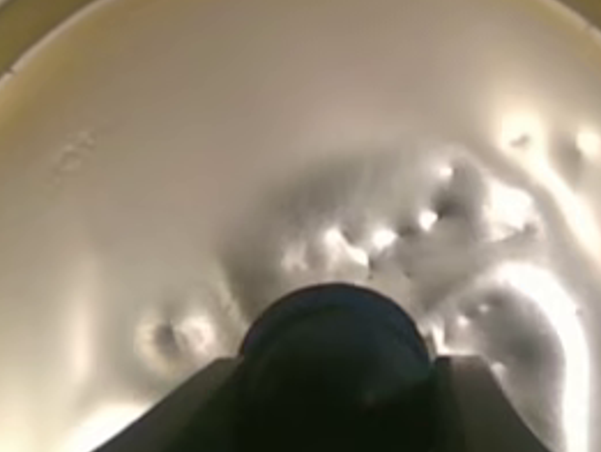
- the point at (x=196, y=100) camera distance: 142 mm
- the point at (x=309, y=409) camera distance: 120 mm
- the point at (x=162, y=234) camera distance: 144 mm
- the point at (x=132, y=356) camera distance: 143 mm
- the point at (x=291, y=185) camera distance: 143 mm
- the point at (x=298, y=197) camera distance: 143 mm
